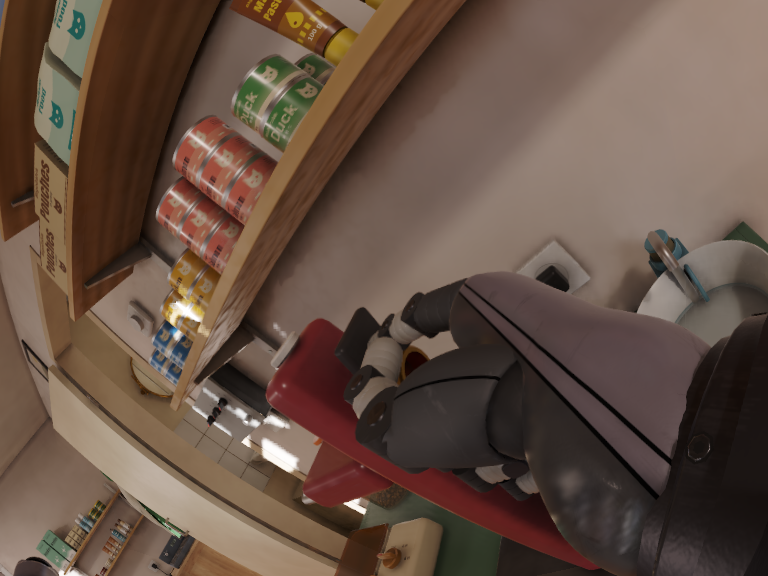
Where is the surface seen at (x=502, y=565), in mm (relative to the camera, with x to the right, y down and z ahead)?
(144, 338, 368)

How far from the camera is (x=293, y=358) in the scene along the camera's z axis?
0.218 m

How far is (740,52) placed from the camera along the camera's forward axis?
259 millimetres

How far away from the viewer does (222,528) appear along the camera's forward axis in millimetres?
1584

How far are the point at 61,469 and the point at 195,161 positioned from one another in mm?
3429

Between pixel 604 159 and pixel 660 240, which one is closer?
pixel 660 240

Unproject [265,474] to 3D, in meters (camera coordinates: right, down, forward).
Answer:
(-0.713, 1.122, 2.050)

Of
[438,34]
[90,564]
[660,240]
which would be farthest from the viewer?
[90,564]

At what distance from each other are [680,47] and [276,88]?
0.456 meters

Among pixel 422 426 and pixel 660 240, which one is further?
pixel 660 240

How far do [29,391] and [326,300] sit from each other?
2.752m

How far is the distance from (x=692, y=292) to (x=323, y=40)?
17.75 inches

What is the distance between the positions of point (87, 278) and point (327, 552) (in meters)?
1.719

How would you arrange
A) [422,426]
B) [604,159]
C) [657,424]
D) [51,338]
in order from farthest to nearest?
[51,338] → [604,159] → [422,426] → [657,424]

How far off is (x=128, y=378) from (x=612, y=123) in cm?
244.2

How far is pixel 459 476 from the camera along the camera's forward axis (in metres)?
0.122

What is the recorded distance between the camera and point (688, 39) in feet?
0.928

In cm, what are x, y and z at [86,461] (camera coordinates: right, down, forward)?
(-248.6, 145.0, 230.0)

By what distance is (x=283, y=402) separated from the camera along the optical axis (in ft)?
0.670

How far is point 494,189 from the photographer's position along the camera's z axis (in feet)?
1.533

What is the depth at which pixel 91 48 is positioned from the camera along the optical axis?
0.270m

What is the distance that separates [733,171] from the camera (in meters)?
0.343

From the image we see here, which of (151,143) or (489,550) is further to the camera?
(151,143)
